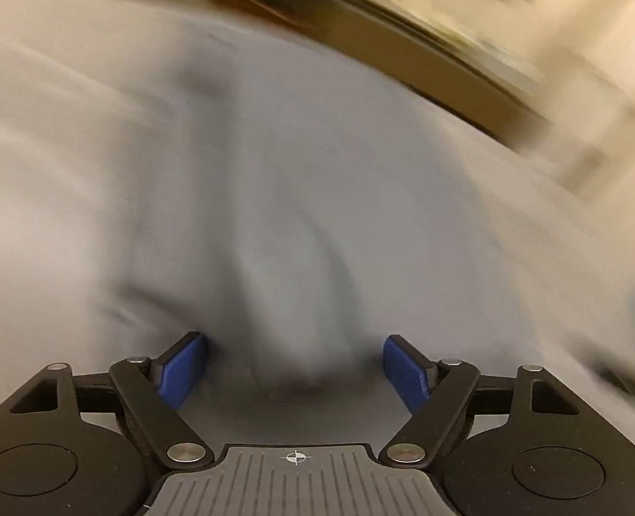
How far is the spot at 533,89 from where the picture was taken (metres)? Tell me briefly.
The spot at 533,89 sits about 1.65 m away.
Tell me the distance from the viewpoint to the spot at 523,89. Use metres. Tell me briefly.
About 1.69 m from the camera.
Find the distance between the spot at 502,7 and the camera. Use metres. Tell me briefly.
Roughly 1.52 m.
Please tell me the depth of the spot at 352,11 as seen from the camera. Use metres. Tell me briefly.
Around 1.26 m.
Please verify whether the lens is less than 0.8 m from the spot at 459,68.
No
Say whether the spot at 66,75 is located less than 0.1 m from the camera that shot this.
No
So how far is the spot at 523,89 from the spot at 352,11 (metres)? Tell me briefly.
They're about 1.11 m apart.
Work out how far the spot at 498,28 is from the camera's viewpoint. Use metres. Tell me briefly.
I'd estimate 1.63 m.
